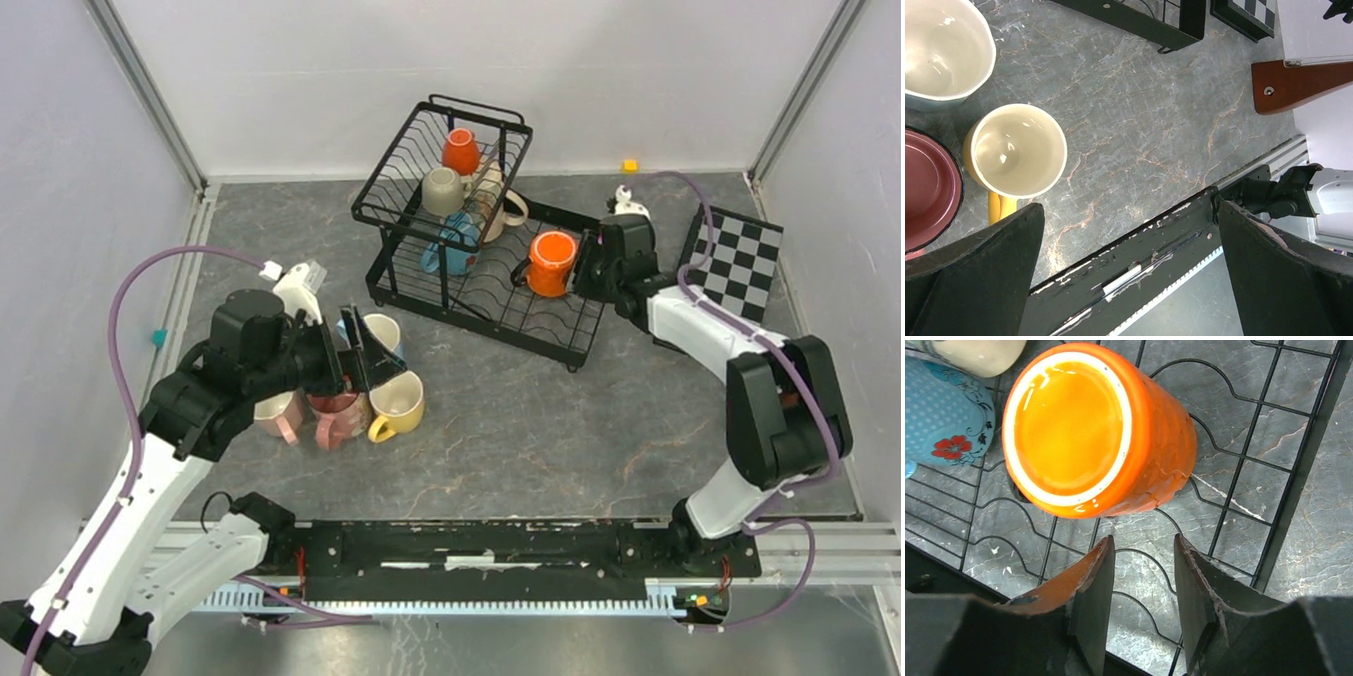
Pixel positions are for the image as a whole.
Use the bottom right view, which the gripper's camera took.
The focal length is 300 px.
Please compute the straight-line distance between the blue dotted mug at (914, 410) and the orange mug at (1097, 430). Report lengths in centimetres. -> Approx. 15.5 centimetres
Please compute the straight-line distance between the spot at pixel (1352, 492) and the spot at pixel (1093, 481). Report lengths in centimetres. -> Approx. 17.1 centimetres
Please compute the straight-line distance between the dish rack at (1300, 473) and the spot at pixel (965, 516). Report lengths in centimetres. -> Approx. 31.1 centimetres
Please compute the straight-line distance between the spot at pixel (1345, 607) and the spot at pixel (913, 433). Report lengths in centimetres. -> Approx. 26.3 centimetres
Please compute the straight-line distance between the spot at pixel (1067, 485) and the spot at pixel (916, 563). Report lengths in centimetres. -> Approx. 23.4 centimetres
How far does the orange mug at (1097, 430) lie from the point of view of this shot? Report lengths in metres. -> Approx. 0.136 metres
